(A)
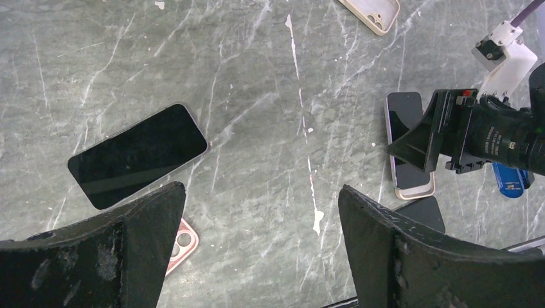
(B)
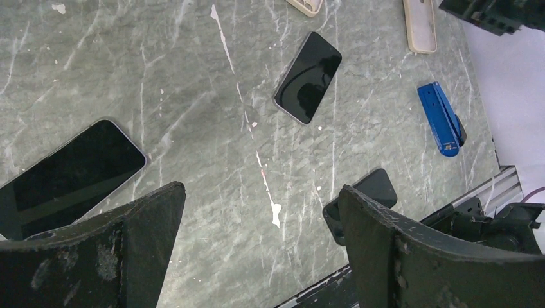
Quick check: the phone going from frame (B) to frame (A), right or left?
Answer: left
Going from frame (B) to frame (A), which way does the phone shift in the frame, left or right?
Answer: left
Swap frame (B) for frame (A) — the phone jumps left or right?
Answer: left
